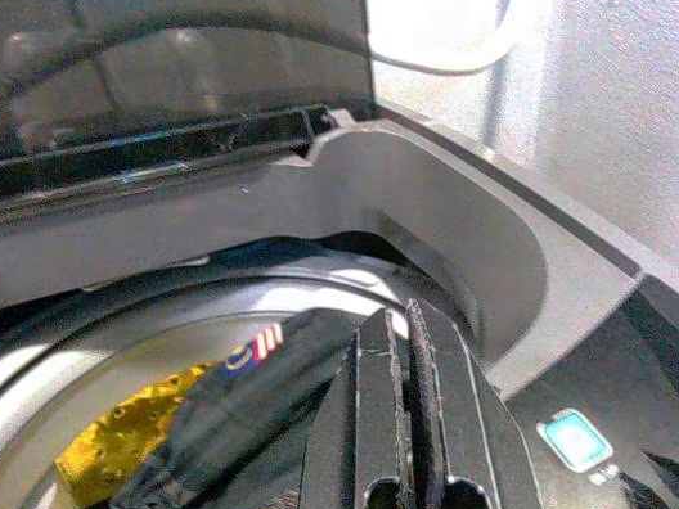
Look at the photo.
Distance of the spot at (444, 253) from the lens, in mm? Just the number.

393

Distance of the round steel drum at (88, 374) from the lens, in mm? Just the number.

428

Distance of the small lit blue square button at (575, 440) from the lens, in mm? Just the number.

161

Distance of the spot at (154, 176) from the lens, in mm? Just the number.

401

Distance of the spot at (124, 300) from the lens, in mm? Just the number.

433

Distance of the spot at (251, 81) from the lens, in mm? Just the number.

428

